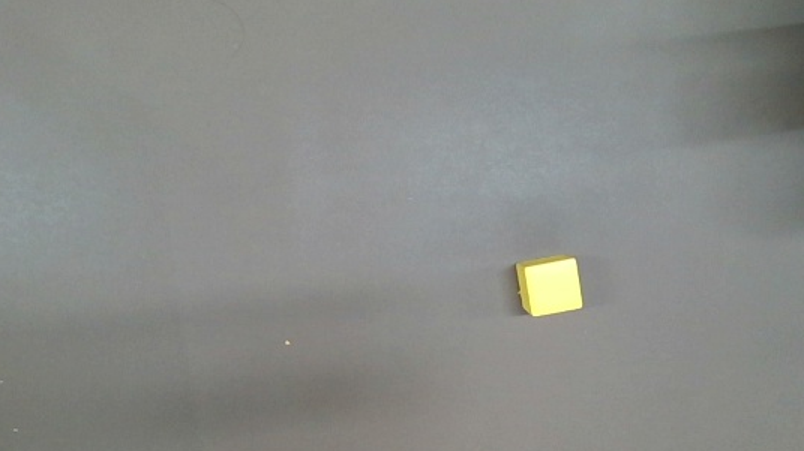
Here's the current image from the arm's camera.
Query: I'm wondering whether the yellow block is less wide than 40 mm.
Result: no
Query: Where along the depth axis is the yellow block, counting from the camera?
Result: 553 mm
